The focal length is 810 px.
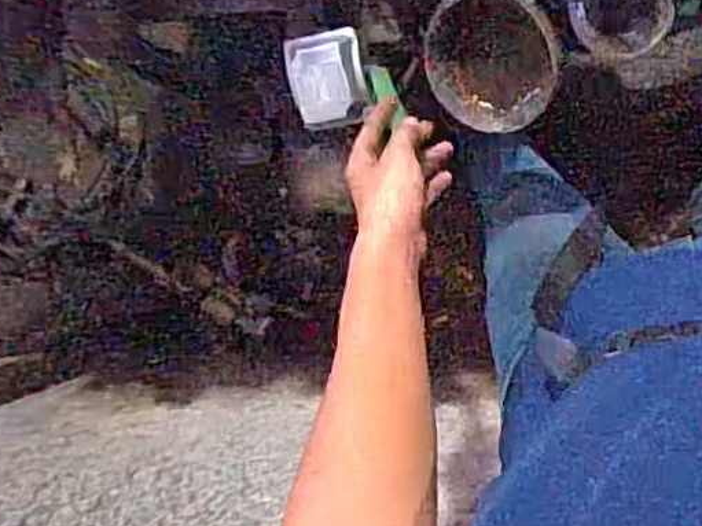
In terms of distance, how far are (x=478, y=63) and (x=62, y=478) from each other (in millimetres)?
883

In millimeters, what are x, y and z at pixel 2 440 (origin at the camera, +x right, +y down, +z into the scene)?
(-492, 255, 1365)

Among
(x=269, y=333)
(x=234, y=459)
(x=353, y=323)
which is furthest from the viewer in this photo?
(x=269, y=333)

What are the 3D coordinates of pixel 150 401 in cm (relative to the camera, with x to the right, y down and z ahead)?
(-30.9, 22.2, 145.3)

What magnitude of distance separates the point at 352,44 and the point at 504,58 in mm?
147

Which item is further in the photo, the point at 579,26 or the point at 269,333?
the point at 269,333

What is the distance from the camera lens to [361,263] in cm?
55.5

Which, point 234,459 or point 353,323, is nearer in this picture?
point 353,323

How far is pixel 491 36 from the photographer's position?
2.190ft

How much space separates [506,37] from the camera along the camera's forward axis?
663 millimetres

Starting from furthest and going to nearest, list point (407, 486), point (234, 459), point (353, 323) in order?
1. point (234, 459)
2. point (353, 323)
3. point (407, 486)

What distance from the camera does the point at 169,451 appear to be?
4.274 feet

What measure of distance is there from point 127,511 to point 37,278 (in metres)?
0.567

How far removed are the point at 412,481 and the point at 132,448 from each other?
943 mm

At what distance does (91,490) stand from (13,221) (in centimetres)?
58.7

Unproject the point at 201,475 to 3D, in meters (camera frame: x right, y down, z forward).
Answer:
(-0.191, 0.289, 1.214)

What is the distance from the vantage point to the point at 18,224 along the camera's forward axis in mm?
1586

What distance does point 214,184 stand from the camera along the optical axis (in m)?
1.510

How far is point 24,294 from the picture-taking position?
61.27 inches

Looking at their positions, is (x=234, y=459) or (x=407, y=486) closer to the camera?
(x=407, y=486)

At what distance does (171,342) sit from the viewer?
149.2 centimetres

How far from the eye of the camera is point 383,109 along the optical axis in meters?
0.682

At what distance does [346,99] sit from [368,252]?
245mm
